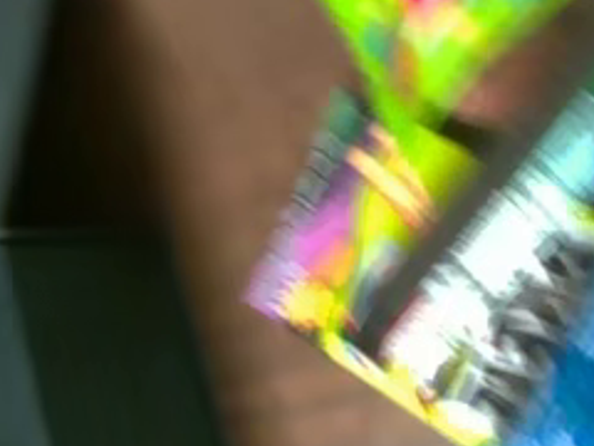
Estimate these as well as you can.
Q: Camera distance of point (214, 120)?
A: 31 cm
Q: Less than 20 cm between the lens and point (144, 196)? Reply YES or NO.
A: NO
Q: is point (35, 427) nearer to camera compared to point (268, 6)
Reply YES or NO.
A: YES
